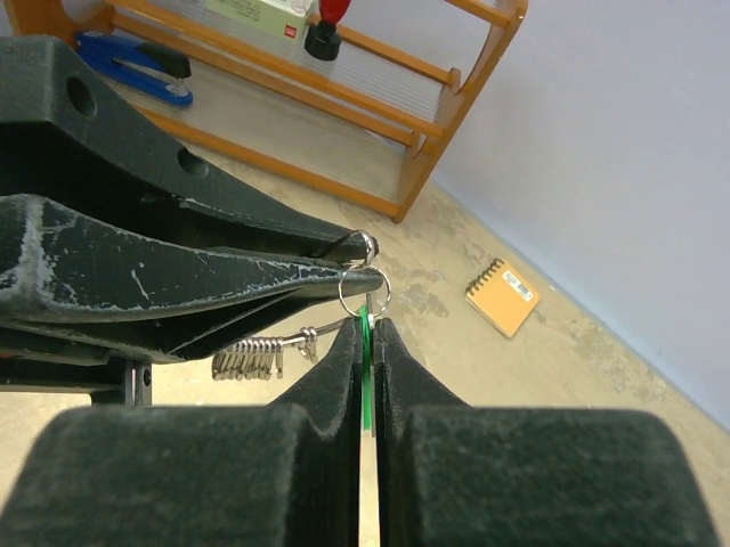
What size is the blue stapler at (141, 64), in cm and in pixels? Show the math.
Physical span: about 13.9 cm
Endpoints: (77, 37), (182, 81)
Span in pixels = sqrt((182 - 77)^2 + (81 - 37)^2) = 114 px
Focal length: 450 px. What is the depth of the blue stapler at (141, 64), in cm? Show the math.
Distance from the camera = focal length * physical span / span in pixels = 450 * 13.9 / 114 = 54.9 cm
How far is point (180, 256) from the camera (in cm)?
11.0
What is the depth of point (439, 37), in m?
0.620
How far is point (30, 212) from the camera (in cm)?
7.7
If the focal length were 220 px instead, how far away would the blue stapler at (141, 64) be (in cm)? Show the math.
Distance from the camera = focal length * physical span / span in pixels = 220 * 13.9 / 114 = 26.8 cm
